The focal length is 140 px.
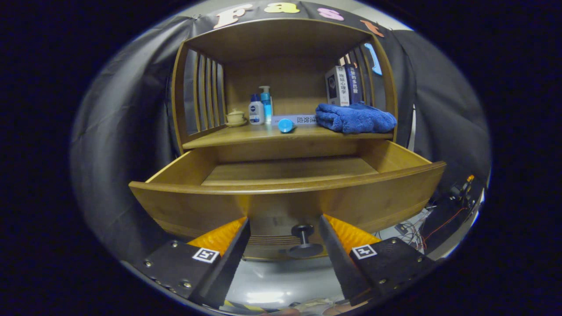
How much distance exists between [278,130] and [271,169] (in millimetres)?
128

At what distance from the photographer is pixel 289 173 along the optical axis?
38.1 cm

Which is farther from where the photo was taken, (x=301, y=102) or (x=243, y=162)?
(x=301, y=102)

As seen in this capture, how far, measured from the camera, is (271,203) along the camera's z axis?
0.130 m

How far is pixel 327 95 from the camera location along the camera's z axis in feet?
1.806

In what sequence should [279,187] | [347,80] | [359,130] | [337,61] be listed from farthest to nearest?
[337,61], [347,80], [359,130], [279,187]

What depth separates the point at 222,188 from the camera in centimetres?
13.0

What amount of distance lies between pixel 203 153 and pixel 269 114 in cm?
30.1

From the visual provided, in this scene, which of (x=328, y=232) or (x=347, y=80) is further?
(x=347, y=80)

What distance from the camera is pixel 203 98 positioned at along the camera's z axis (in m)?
0.378

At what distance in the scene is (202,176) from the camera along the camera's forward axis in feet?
1.156

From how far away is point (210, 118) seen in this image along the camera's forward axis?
0.453 metres

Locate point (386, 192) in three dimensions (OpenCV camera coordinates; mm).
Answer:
(119, 39, 134)

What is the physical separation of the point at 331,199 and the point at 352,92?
0.452 m

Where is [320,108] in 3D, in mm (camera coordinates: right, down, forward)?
(102, -183, 378)

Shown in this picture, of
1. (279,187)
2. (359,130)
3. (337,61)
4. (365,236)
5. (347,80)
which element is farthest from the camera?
(337,61)

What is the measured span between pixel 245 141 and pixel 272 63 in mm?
505

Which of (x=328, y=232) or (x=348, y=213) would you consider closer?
(x=328, y=232)

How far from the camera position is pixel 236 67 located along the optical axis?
48.7 centimetres

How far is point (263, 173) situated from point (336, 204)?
0.910ft

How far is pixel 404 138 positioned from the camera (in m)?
0.754

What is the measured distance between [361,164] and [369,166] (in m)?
0.031

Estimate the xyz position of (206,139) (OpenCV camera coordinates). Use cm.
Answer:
(-20.3, -7.2, 33.1)
